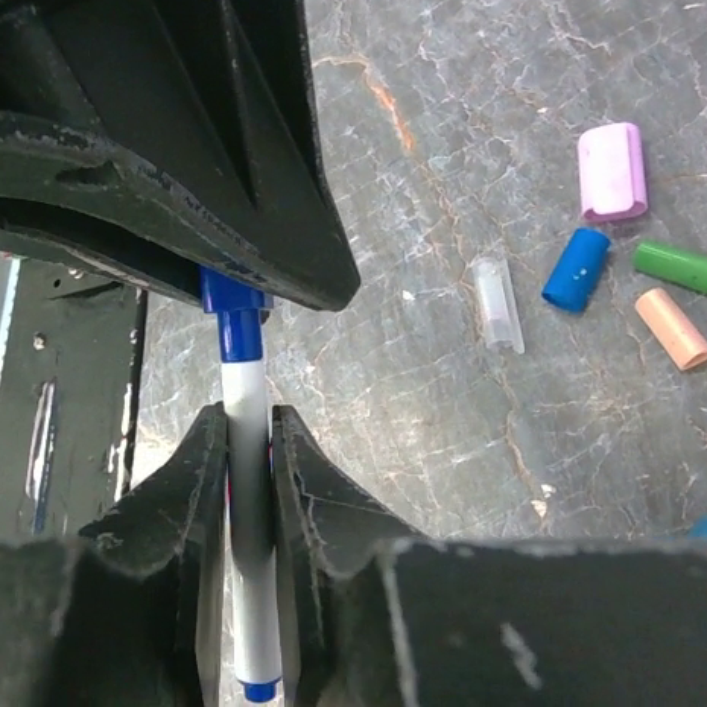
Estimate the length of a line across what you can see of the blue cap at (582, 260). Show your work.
Real span ≈ 3.3 cm
Opposite edges: (560, 306), (597, 232)
Apparent span = sqrt((597 - 560)^2 + (306 - 232)^2) = 83 px
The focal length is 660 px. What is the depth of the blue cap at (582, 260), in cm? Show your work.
Depth = focal length * real span / apparent span = 660 * 3.3 / 83 = 26.2 cm
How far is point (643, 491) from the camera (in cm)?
23.7
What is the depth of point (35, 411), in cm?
41.3
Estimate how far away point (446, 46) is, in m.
0.34
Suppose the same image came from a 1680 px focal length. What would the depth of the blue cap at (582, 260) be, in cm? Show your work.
Depth = focal length * real span / apparent span = 1680 * 3.3 / 83 = 66.8 cm
